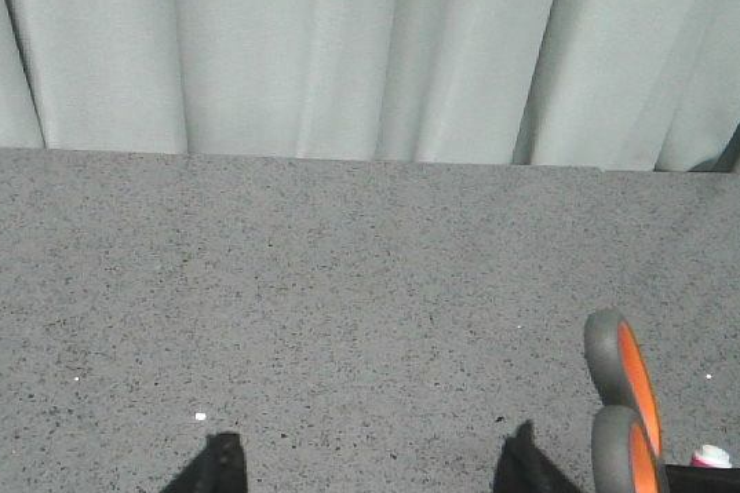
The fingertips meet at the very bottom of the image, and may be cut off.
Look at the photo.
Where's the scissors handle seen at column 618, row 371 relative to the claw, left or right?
Right.
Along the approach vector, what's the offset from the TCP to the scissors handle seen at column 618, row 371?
8.9 centimetres.
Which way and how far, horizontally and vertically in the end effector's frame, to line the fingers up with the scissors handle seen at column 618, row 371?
Right 7.6 centimetres, down 2.5 centimetres.
